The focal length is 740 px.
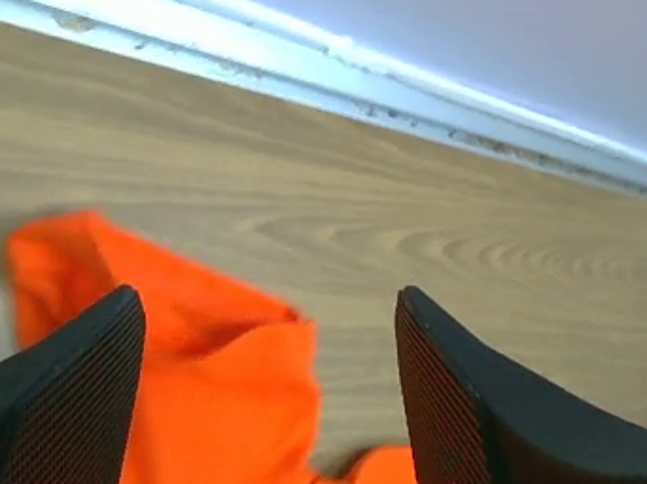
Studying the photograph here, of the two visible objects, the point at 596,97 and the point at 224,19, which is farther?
the point at 596,97

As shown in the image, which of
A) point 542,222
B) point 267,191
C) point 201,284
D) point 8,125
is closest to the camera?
point 8,125

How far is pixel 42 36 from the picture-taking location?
28.5 centimetres

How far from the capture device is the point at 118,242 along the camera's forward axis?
29.4 centimetres

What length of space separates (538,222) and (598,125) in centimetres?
11.3

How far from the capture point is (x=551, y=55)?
0.428 m

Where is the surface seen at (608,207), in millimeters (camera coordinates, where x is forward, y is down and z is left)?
(545, -26, -207)

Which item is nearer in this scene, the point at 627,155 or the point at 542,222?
the point at 542,222

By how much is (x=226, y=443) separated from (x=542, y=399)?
247mm

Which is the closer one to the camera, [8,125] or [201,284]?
[8,125]

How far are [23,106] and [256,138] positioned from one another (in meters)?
0.109

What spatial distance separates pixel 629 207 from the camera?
0.565 meters

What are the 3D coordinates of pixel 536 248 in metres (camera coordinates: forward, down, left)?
(0.481, 0.004, -0.136)

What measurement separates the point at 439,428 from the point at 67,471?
0.171 ft

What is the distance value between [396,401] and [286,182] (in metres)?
0.128

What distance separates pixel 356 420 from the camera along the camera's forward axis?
368 millimetres

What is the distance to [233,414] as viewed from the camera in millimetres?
320

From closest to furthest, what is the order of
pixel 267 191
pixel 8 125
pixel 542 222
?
1. pixel 8 125
2. pixel 267 191
3. pixel 542 222

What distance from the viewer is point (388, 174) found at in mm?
402

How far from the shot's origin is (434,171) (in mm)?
426

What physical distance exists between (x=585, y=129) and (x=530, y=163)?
5.8 cm

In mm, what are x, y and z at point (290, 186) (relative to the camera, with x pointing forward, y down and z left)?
(357, -27, 16)

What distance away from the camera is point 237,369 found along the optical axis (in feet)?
1.054
